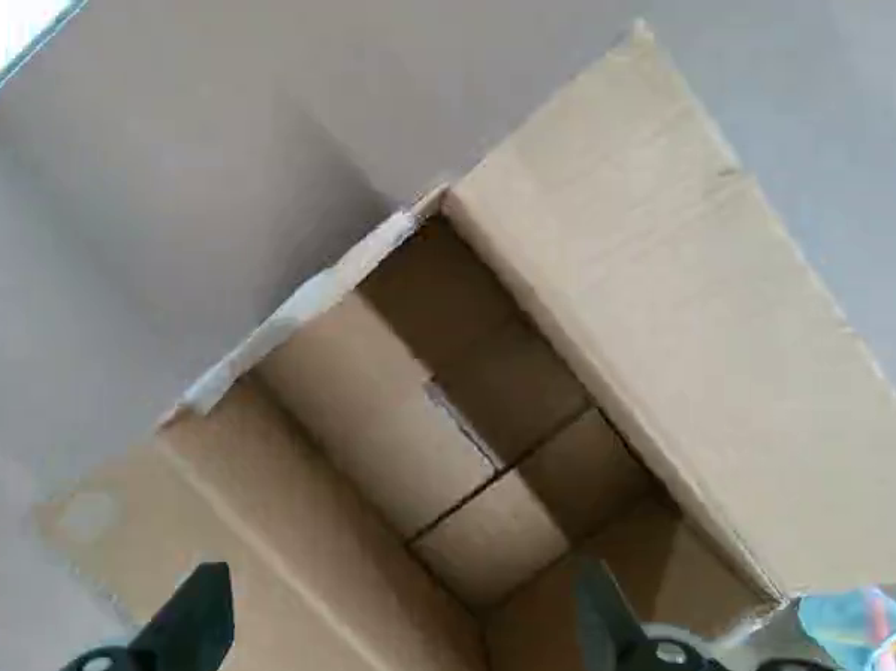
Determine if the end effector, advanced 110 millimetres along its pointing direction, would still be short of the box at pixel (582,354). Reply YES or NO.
YES.
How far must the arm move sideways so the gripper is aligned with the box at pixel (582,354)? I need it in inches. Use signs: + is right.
3.7
